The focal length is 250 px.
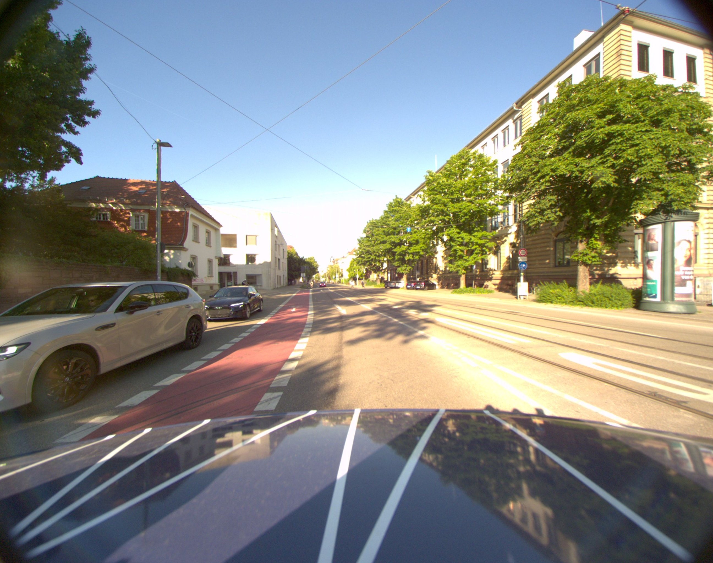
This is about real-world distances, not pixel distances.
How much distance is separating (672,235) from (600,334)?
8.28 meters

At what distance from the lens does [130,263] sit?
46.3ft

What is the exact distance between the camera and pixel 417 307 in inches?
582

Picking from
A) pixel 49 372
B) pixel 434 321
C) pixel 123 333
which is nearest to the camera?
pixel 49 372

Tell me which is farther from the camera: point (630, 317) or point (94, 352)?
point (630, 317)

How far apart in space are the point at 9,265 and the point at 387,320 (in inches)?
513

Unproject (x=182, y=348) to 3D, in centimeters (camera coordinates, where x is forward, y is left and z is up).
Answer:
(570, 399, -147)

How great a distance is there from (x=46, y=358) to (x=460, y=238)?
28.0 m

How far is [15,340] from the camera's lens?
3.07 metres

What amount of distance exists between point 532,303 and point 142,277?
24.4m

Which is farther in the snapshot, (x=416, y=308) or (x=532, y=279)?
(x=532, y=279)

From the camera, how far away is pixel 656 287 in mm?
11284

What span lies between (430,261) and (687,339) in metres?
38.8

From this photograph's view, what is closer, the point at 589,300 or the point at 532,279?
the point at 589,300

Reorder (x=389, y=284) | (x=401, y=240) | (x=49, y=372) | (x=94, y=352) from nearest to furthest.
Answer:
(x=49, y=372)
(x=94, y=352)
(x=401, y=240)
(x=389, y=284)

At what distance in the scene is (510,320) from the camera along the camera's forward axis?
9952mm

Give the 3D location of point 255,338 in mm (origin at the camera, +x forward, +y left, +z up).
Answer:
(7607, 3099, -1651)

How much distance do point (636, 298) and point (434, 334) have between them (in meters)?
12.9

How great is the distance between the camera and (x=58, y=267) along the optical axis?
9953mm

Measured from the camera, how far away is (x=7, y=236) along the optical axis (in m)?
10.1

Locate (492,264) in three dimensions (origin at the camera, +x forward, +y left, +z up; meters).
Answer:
(29.80, -16.02, 2.31)

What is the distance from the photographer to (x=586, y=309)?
43.8ft

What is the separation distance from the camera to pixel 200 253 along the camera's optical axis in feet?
81.8
